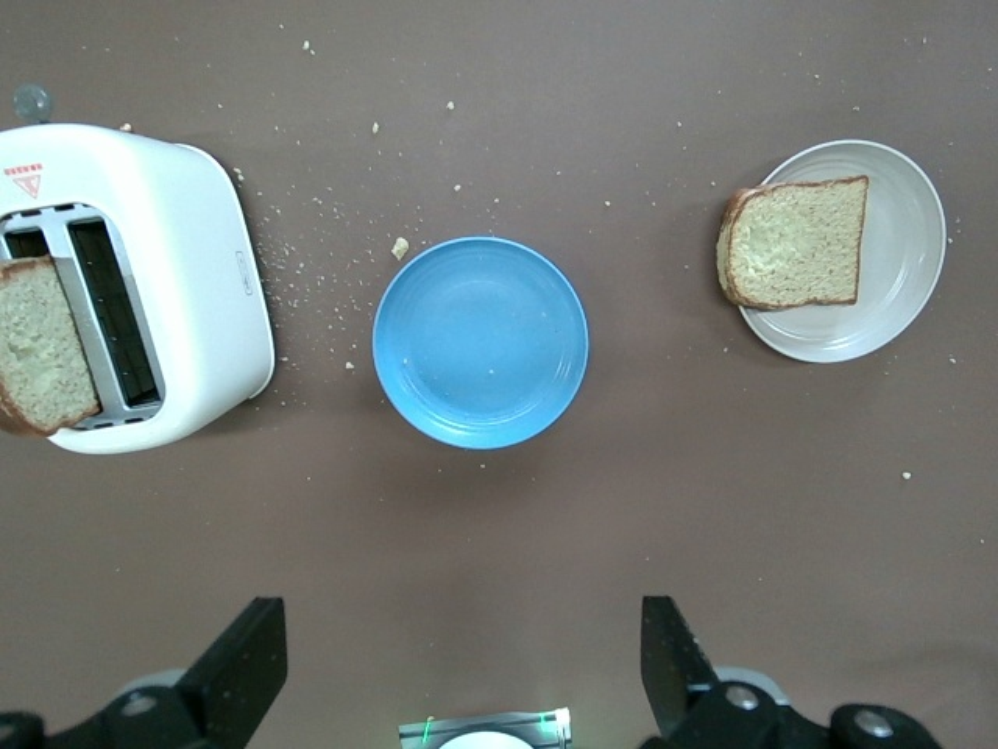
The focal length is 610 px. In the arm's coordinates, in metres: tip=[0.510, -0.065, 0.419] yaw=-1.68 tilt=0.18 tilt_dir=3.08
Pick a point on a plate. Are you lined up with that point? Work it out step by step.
Plate: pixel (479, 320)
Spot straight below the gripper: (488, 327)
Error right in the image ≈ -0.008 m
Error up in the image ≈ 0.006 m
Image right, in the arm's axes = (cos(yaw), sin(yaw)) = (cos(-1.68), sin(-1.68)) = (-0.109, -0.994)
Image up, in the arm's axes = (-sin(yaw), cos(yaw)) = (0.994, -0.109)
Move = error right × image right + error up × image up = -0.008 × (-0.109, -0.994) + 0.006 × (0.994, -0.109) = (0.007, 0.007) m
Target = tip + move = (0.510, -0.065) + (0.007, 0.007) = (0.517, -0.058) m
Length of the move = √(0.007² + 0.007²) = 0.010 m
Lined up (within 0.02 m)? 0.010 < 0.02, so yes
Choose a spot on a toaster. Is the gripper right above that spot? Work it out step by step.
Toaster: pixel (136, 217)
Spot straight below the gripper: (488, 327)
Error right in the image ≈ -0.225 m
Error up in the image ≈ 0.106 m
Image right, in the arm's axes = (cos(yaw), sin(yaw)) = (cos(-1.68), sin(-1.68)) = (-0.109, -0.994)
Image up, in the arm's axes = (-sin(yaw), cos(yaw)) = (0.994, -0.109)
Move = error right × image right + error up × image up = -0.225 × (-0.109, -0.994) + 0.106 × (0.994, -0.109) = (0.130, 0.212) m
Target = tip + move = (0.510, -0.065) + (0.130, 0.212) = (0.640, 0.147) m
Length of the move = √(0.130² + 0.212²) = 0.249 m
Lined up (within 0.02 m)? 0.249 ≥ 0.02, so no
